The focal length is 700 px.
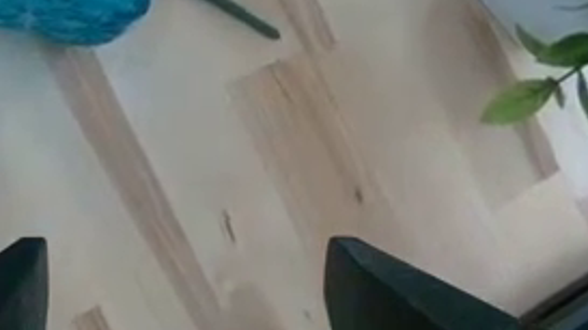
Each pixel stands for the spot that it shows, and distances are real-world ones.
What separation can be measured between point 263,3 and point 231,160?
0.232 feet

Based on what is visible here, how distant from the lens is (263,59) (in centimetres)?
30.6

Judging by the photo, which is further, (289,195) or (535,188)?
(535,188)

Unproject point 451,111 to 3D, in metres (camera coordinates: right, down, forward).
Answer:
(0.069, -0.025, 0.340)

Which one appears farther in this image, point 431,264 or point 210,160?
point 431,264

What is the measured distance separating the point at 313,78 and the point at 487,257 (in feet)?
0.373

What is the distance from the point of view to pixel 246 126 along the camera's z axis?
30.1cm

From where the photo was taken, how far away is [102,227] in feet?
0.895

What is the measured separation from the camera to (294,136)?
309 millimetres

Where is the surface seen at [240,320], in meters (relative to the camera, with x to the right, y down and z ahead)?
(-0.023, 0.064, 0.293)

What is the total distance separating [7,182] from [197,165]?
0.256ft

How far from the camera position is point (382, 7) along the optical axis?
33.1 cm

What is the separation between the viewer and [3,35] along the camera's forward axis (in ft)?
0.861

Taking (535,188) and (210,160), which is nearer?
(210,160)

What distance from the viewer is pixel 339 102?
1.046ft

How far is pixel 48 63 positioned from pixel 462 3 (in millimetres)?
194

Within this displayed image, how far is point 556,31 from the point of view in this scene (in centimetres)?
32.0

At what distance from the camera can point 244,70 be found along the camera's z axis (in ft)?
0.992

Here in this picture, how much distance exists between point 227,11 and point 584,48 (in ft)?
0.443

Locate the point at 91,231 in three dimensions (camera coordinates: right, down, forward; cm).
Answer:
(-8.1, 2.7, 27.1)

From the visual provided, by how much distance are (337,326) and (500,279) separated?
9.96 inches
